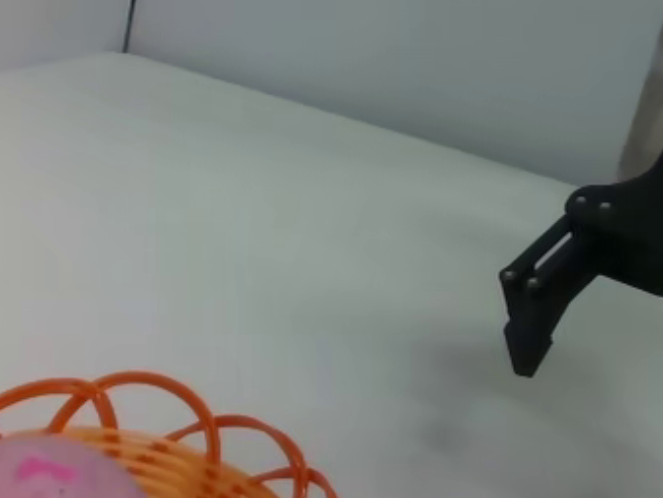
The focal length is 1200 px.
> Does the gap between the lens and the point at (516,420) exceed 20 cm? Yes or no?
Yes.
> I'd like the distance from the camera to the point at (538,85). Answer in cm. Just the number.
82.7
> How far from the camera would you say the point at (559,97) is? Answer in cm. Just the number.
82.5
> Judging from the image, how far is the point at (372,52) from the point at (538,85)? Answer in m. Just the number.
0.121
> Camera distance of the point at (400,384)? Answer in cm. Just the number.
46.4
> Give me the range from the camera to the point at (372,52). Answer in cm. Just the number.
85.3
